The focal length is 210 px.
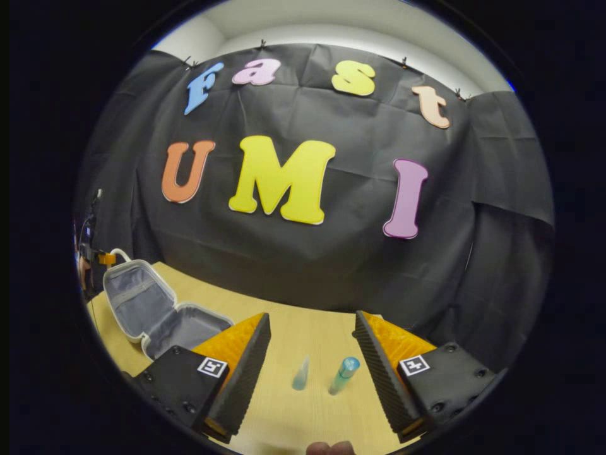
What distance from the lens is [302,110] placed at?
71.9 cm

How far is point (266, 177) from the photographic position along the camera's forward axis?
75.7 centimetres

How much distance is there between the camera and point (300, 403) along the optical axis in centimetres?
31.1

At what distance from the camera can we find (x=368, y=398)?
1.084 ft

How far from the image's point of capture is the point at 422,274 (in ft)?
2.522

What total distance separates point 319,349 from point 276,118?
963 mm

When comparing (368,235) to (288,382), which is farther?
(368,235)

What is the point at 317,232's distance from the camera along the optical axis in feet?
2.474

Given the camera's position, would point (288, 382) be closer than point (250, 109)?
Yes

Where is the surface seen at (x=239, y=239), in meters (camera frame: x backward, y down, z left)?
(-0.792, 0.048, 0.250)

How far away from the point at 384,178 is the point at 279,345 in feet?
2.442

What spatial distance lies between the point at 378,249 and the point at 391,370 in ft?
2.395

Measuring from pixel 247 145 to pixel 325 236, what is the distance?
512 millimetres

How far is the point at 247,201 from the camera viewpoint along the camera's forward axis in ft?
2.538

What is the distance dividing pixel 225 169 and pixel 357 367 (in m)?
0.859

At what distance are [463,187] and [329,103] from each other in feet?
2.355

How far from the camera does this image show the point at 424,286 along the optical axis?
771 millimetres

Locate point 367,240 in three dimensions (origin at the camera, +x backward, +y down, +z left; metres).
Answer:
(-0.743, 0.050, -0.240)

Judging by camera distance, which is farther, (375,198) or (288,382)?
(375,198)

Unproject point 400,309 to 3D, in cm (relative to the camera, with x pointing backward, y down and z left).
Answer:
(-79.0, 41.0, -44.1)

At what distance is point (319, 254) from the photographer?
0.758m
